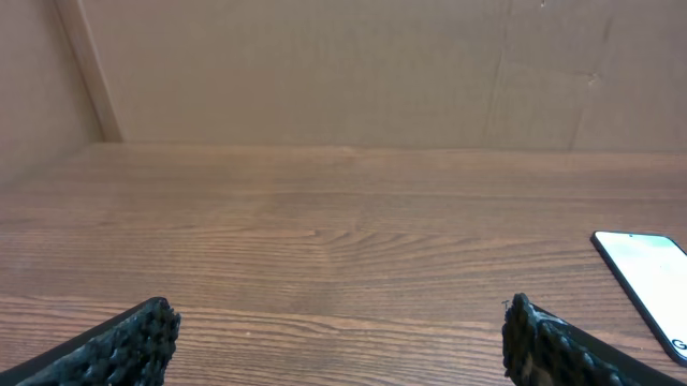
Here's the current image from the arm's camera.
**From the tips of the fingers, how far is it to the phone?
Options: 15.3 inches | 29.7 inches | 57.6 inches**
15.3 inches

